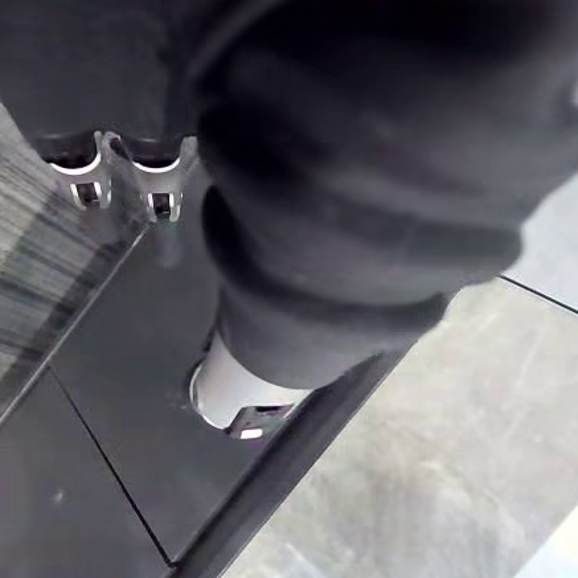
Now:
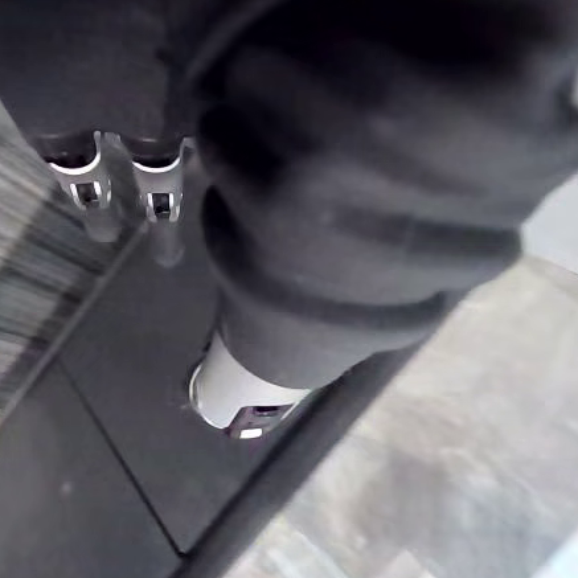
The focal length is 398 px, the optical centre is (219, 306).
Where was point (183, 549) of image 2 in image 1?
[173, 559]
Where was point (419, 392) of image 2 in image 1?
[393, 405]
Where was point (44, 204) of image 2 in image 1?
[37, 217]
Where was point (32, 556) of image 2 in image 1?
[23, 565]
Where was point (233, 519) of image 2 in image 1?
[219, 528]
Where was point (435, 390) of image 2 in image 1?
[411, 405]
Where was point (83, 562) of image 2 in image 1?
[74, 571]
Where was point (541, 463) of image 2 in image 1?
[509, 476]
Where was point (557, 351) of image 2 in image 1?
[524, 369]
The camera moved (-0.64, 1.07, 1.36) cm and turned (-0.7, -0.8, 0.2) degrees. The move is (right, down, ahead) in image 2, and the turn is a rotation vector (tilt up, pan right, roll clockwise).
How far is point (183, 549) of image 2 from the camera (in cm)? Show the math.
In image 1: (173, 559)
Lens distortion: small
With the camera's turn undone = (173, 559) rotated by (0.7, 0.8, -0.2) degrees = (180, 552)
Parallax in x = 180 - 183 = -3 px, too small to triangulate
Depth by eye ≈ 36.4 cm
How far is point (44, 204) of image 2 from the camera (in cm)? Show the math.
In image 1: (37, 217)
Lens distortion: small
With the camera's turn undone = (37, 217) rotated by (0.7, 0.8, -0.2) degrees = (43, 213)
Parallax in y = 213 - 204 = 9 px, too small to triangulate
Depth by eye ≈ 67.9 cm
